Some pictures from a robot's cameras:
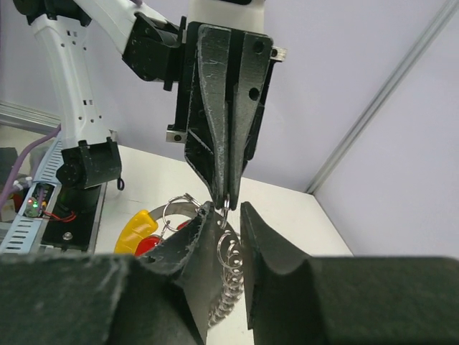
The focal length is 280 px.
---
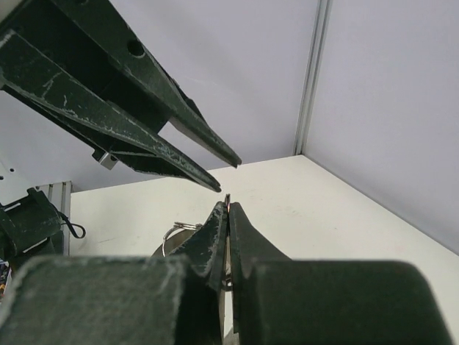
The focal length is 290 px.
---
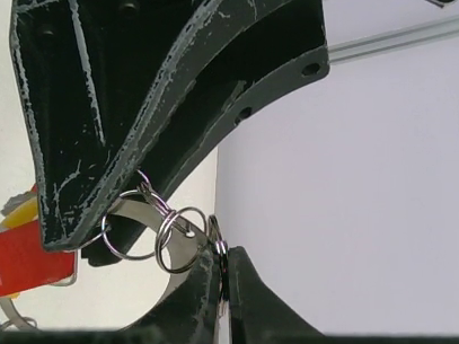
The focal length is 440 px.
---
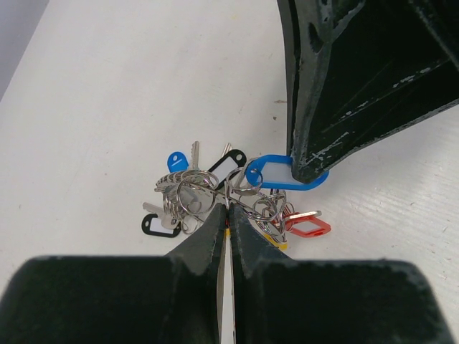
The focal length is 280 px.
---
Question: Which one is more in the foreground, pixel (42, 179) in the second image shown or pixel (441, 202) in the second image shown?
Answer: pixel (441, 202) in the second image shown

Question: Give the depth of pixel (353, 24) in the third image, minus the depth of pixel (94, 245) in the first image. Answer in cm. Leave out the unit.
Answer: 40.5

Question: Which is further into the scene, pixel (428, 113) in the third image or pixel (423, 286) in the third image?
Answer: pixel (428, 113) in the third image

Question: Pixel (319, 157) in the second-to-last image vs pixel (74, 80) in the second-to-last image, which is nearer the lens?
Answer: pixel (74, 80) in the second-to-last image

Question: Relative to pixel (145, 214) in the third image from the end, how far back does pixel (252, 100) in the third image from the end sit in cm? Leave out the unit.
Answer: 23.0

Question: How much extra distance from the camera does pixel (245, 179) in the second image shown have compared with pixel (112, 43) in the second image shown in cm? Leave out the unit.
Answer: 65.9

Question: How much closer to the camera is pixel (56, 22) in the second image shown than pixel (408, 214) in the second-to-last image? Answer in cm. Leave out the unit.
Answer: 60.5

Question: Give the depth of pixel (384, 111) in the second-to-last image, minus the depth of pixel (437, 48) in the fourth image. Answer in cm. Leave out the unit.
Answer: 75.4

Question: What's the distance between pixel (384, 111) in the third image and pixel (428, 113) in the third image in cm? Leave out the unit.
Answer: 7.6

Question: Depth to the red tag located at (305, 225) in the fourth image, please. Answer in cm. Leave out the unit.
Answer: 22.8

